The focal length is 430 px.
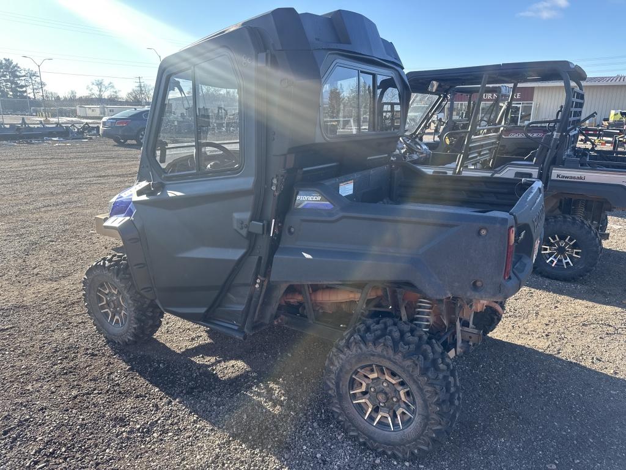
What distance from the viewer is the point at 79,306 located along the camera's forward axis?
4.56 metres

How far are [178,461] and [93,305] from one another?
1.84 metres

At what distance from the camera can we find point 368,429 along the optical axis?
270 cm

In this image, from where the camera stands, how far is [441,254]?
94.3 inches

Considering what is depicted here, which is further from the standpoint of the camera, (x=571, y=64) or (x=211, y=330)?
(x=571, y=64)

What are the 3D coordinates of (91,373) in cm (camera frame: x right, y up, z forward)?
(-176, -110, 344)

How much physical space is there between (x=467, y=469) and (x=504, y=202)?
209cm

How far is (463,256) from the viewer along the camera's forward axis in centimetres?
236

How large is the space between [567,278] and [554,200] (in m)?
1.05

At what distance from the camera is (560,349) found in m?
3.91

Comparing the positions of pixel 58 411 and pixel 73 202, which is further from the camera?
pixel 73 202

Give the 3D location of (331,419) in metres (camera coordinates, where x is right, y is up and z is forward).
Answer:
(0.13, -1.27, 2.98)

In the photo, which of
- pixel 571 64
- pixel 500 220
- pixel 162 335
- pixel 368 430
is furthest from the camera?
pixel 571 64

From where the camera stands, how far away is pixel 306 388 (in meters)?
3.29

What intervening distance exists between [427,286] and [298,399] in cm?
139

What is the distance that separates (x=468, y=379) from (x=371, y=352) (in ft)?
4.30

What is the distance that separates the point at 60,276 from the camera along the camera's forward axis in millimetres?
5355

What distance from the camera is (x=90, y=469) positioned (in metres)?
2.55

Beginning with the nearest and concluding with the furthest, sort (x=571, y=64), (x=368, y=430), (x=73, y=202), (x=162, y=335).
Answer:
(x=368, y=430) → (x=162, y=335) → (x=571, y=64) → (x=73, y=202)

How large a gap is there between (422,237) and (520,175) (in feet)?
13.6

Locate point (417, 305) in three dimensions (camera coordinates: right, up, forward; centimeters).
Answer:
(69, -47, 289)

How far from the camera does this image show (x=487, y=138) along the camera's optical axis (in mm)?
6141
